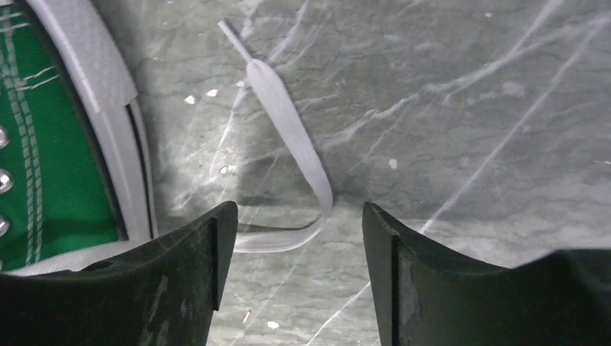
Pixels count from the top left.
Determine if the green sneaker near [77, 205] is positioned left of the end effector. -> yes
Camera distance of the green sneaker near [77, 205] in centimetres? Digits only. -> 12.6
